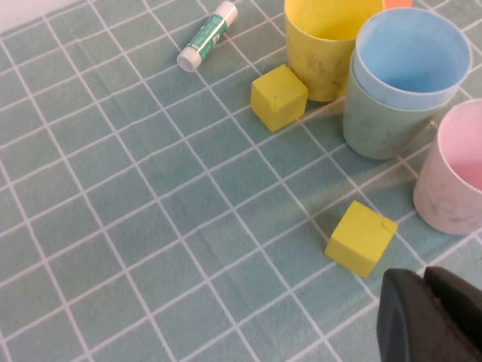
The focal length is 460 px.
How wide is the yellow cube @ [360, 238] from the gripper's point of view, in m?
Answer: Roughly 0.036 meters.
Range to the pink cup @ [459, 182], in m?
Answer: Around 0.288 meters.
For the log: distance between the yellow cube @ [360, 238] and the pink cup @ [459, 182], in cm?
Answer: roughly 7.3 centimeters
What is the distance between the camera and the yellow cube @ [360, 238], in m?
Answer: The yellow cube @ [360, 238] sits about 0.317 meters away.
